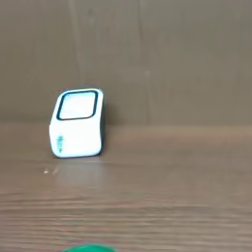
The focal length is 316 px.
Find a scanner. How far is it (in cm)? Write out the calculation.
Location: (76, 123)
Edges: (50, 123), (103, 123)
Apparent size = 103 - 50 = 53 px
Real size ~ 9.3 cm
Distance from the camera = focal length * real size / apparent size = 316 * 9.3 / 53 = 55.4 cm
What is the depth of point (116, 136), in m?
0.624
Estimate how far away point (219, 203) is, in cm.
40.5
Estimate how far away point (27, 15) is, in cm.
65.2
